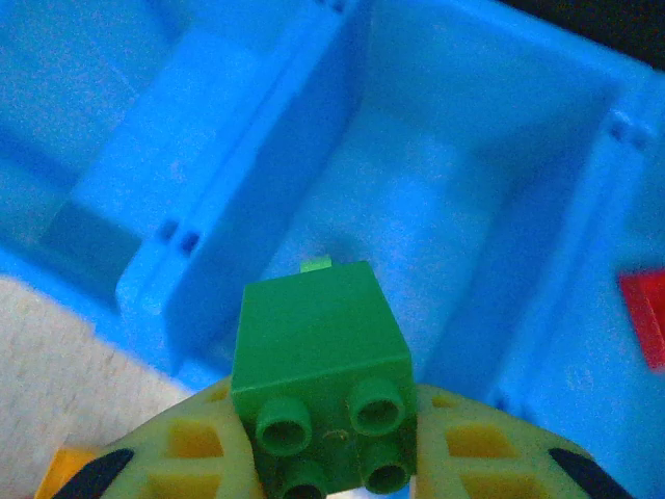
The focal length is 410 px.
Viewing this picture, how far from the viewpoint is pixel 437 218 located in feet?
0.931

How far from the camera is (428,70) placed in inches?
9.33

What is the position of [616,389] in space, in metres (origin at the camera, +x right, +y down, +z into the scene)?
(0.182, 0.087, 0.259)

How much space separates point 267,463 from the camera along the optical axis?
6.2 centimetres

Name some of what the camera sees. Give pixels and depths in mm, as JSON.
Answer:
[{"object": "green lego", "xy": [317, 355], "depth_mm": 73}]

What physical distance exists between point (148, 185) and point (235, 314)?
4.61 inches

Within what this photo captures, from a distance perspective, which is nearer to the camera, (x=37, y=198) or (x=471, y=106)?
(x=471, y=106)

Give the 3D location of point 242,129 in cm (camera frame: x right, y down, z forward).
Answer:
(-4.1, -5.5, 18.0)

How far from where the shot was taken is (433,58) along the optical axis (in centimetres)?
22.8

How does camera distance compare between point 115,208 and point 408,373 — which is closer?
point 408,373

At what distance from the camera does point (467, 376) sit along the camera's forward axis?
18.5 cm

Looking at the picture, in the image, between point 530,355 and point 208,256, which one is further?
point 208,256

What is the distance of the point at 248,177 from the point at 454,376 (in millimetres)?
138

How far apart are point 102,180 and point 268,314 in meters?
0.267

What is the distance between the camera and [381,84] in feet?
0.884

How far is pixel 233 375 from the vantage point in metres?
0.072

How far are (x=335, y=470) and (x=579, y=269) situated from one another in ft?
0.451

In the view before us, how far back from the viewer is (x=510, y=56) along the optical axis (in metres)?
0.201
